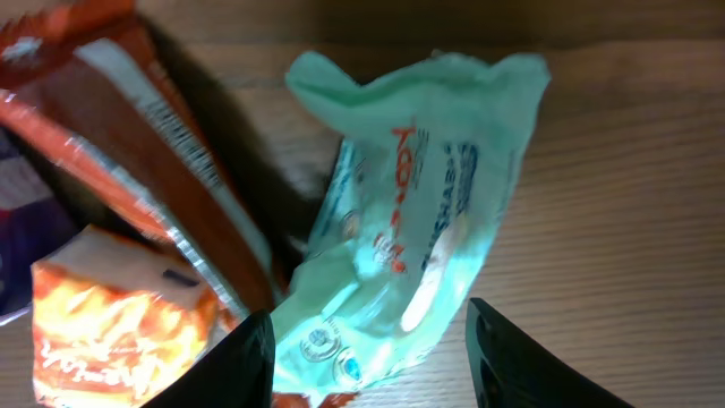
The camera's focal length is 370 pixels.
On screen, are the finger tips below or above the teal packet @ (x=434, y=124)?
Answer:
below
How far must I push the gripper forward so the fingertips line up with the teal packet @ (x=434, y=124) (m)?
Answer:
0.035 m
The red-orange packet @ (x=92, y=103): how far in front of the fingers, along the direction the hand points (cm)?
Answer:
2.5 cm
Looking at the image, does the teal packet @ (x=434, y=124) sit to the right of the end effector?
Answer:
yep
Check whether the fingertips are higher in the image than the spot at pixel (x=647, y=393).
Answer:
yep
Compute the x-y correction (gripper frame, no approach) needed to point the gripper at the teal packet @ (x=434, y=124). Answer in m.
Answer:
right 0.022 m, up 0.048 m
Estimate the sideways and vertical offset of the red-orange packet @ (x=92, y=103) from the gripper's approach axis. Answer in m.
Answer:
left 0.070 m, up 0.055 m
